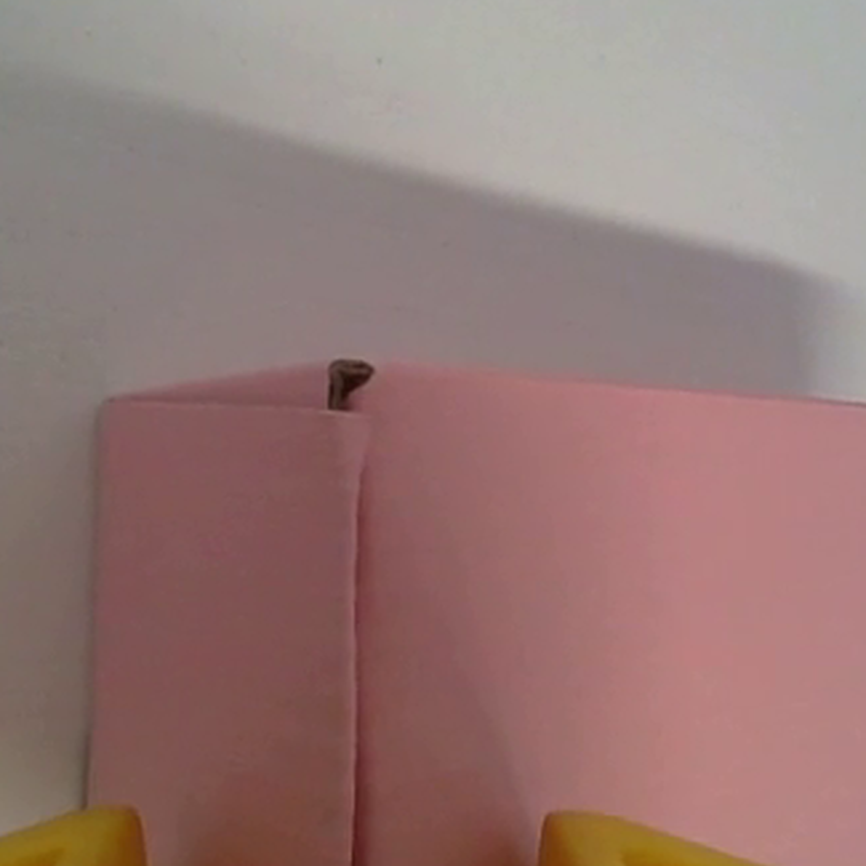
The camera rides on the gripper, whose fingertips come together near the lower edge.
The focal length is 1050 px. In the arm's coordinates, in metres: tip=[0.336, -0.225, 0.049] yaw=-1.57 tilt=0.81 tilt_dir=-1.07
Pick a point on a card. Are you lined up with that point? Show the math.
Card: at (342, 859)
Spot straight below the gripper: (362, 862)
Error right in the picture: about -0.009 m
Error up in the picture: about 0.005 m
Picture right, in the arm's axes = (cos(yaw), sin(yaw)) = (cos(-1.57), sin(-1.57)) = (0.001, -1.000)
Picture up, in the arm's axes = (-sin(yaw), cos(yaw)) = (1.000, 0.001)
Move = error right * picture right + error up * picture up = -0.009 * (0.001, -1.000) + 0.005 * (1.000, 0.001) = (0.005, 0.009) m
New position = tip + move = (0.336, -0.225) + (0.005, 0.009) = (0.341, -0.216) m
Length of the move = sqrt(0.005^2 + 0.009^2) = 0.010 m
Lined up (within 0.02 m)? 0.010 < 0.02, so yes
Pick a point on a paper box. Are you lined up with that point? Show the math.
Paper box: at (643, 664)
Spot straight below the gripper: (362, 862)
Error right in the picture: about 0.024 m
Error up in the picture: about 0.015 m
Picture right, in the arm's axes = (cos(yaw), sin(yaw)) = (cos(-1.57), sin(-1.57)) = (0.001, -1.000)
Picture up, in the arm's axes = (-sin(yaw), cos(yaw)) = (1.000, 0.001)
Move = error right * picture right + error up * picture up = 0.024 * (0.001, -1.000) + 0.015 * (1.000, 0.001) = (0.015, -0.024) m
New position = tip + move = (0.336, -0.225) + (0.015, -0.024) = (0.351, -0.249) m
Length of the move = sqrt(0.015^2 + (-0.024)^2) = 0.028 m
Lined up (within 0.02 m)? 0.028 >= 0.02, so no
